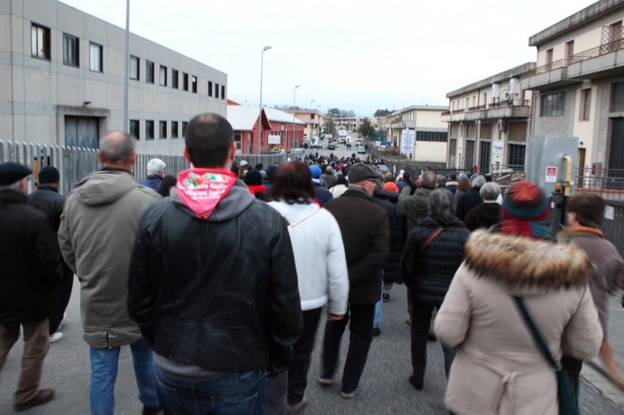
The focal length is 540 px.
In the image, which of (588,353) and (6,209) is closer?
(588,353)

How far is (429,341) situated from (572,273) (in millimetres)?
3965

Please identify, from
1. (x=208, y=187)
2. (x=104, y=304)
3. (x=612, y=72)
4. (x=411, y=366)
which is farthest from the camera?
(x=612, y=72)

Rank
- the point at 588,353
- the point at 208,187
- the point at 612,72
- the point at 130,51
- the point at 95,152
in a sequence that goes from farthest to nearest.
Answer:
the point at 130,51 > the point at 612,72 > the point at 95,152 > the point at 588,353 > the point at 208,187

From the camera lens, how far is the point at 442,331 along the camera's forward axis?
8.61 feet

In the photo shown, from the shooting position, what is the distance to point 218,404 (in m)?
2.22

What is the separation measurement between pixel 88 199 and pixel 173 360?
5.08 feet

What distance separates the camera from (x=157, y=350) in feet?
7.48

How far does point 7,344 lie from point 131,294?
2.38 metres

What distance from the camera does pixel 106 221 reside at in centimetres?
337

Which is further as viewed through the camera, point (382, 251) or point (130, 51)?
point (130, 51)

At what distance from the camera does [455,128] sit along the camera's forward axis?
193 feet

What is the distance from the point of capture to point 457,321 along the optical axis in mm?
2592

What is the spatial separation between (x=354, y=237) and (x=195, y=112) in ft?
128

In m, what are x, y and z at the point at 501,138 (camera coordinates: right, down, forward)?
(14.88, -5.42, 42.00)

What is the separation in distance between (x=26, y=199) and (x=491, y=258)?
3352mm

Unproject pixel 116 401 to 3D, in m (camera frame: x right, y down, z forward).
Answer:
(-1.59, 1.57, 4.35)

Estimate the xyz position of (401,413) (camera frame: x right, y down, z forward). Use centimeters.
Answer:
(72, 166, 432)

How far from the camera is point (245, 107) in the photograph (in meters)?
65.0

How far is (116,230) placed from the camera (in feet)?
11.1

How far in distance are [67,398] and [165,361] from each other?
105 inches

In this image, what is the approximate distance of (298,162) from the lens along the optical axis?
3982 millimetres
